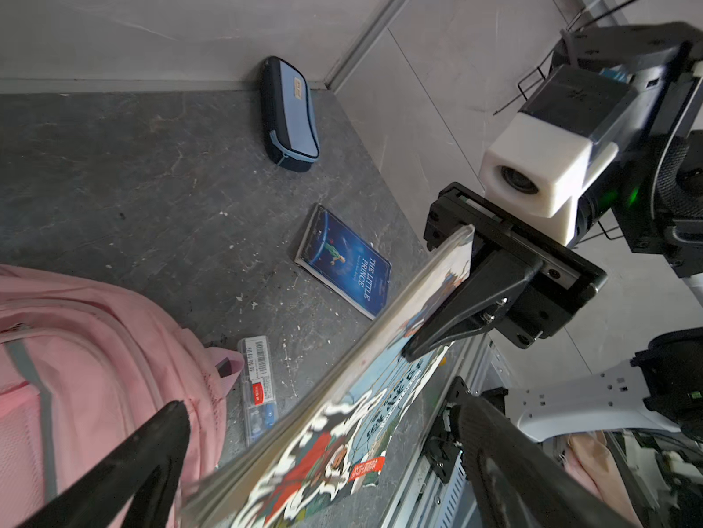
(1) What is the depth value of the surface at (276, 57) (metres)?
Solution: around 0.589 m
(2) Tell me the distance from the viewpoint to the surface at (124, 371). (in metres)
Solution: around 0.247 m
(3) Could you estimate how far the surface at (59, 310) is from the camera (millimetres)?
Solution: around 232 mm
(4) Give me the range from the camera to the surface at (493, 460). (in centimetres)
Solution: around 8.3 cm
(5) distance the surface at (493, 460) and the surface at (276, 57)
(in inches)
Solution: around 27.8 in
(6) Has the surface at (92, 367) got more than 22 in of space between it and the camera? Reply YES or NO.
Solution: NO
